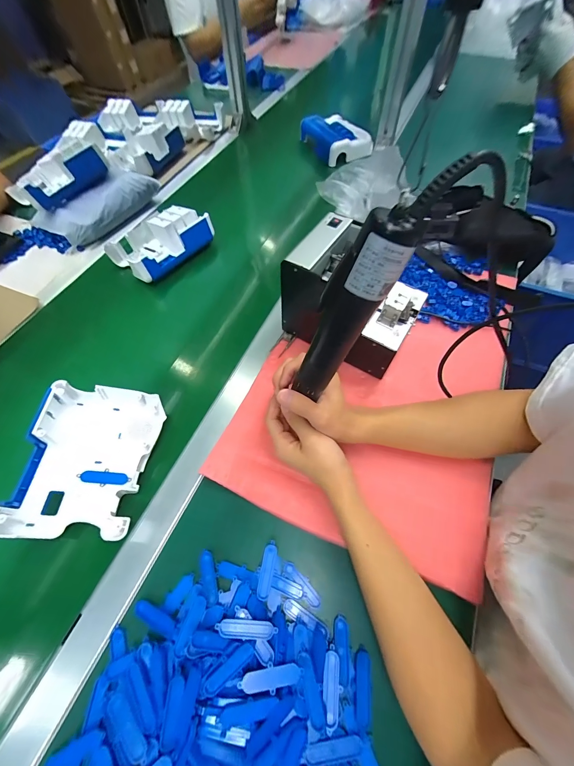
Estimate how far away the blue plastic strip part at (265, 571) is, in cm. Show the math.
Endpoints: (272, 542), (260, 600)
Real size ≈ 6.8 cm
Size in pixels = √((272 − 260)² + (600 − 542)²) = 59 px
Focal length ≈ 290 px
Distance from the camera = focal length × real size / size in pixels = 290 × 6.8 / 59 = 33.4 cm
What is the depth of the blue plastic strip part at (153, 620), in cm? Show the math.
Endpoints: (135, 605), (175, 633)
Real size ≈ 5.2 cm
Size in pixels = √((175 − 135)² + (633 − 605)²) = 49 px
Distance from the camera = focal length × real size / size in pixels = 290 × 5.2 / 49 = 30.8 cm
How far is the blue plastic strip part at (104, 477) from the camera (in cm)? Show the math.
Endpoints: (79, 477), (128, 479)
Real size ≈ 6.3 cm
Size in pixels = √((128 − 79)² + (479 − 477)²) = 49 px
Distance from the camera = focal length × real size / size in pixels = 290 × 6.3 / 49 = 37.3 cm
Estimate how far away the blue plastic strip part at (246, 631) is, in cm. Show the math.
Endpoints: (215, 629), (277, 629)
Real size ≈ 6.1 cm
Size in pixels = 277 − 215 = 62 px
Distance from the camera = focal length × real size / size in pixels = 290 × 6.1 / 62 = 28.5 cm
